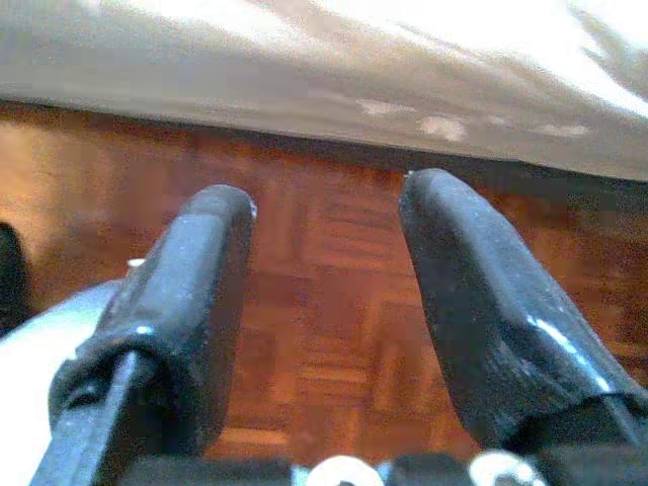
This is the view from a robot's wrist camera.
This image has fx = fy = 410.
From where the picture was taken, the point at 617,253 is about 85.1 centimeters away.
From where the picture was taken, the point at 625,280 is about 85.8 centimeters away.
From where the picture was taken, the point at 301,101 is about 35.7 centimeters away.
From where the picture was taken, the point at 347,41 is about 26.7 centimeters away.
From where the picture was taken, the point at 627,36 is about 26.8 centimeters away.
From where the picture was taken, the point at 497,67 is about 28.6 centimeters away.
